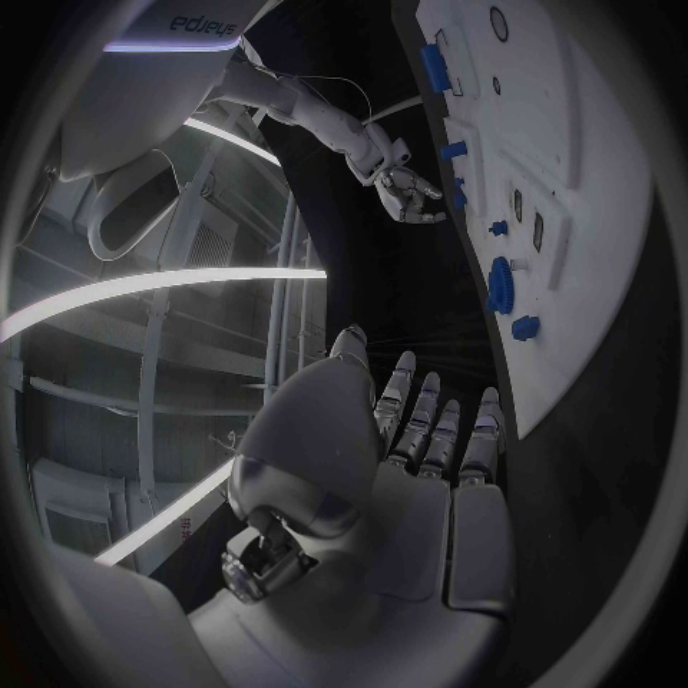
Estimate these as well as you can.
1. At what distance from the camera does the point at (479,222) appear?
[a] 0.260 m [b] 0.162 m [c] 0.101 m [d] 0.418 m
[a]
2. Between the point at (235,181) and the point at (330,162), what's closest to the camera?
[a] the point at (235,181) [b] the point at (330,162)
[b]
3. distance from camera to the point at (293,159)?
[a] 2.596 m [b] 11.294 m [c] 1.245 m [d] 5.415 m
[c]
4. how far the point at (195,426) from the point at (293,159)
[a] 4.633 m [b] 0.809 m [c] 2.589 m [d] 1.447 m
[c]
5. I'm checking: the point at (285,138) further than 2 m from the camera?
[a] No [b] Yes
[a]
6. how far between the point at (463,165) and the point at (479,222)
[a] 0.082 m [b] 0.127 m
[a]
